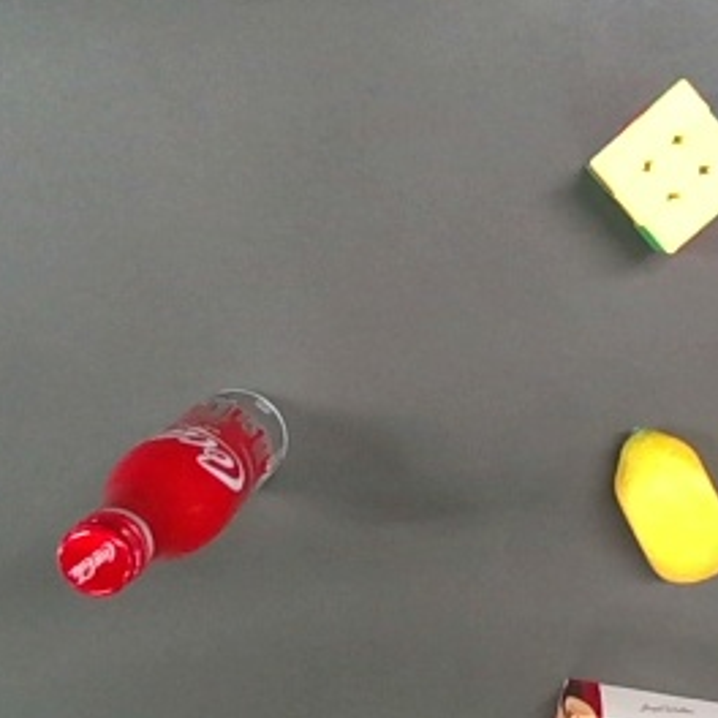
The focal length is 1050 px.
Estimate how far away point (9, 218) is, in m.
0.530
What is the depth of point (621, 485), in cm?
52.5
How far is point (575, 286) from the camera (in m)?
0.538
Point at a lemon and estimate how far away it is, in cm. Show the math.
Pixel: (673, 507)
Edges: (634, 431), (707, 577)
Apparent size = sqrt((707 - 634)**2 + (577 - 431)**2) = 163 px
True size ~ 8.2 cm
Depth = focal length * true size / apparent size = 1050 * 8.2 / 163 = 52.8 cm
